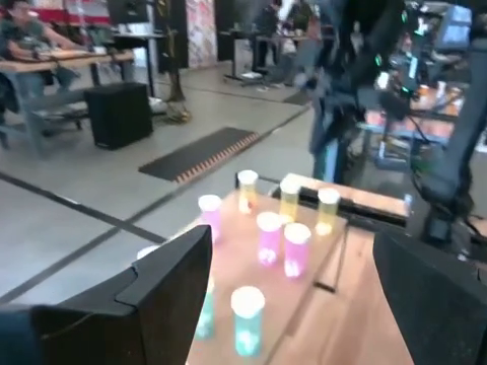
To line the gripper up with the white cap at [249, 299], it needs to move 2.8 centimeters to the left.
Depth-wise, along the approach, the white cap at [249, 299] lies in front of the fingers by 13.0 centimeters.
For pointing at the white cap at [249, 299], the required shift in the wrist image is down.
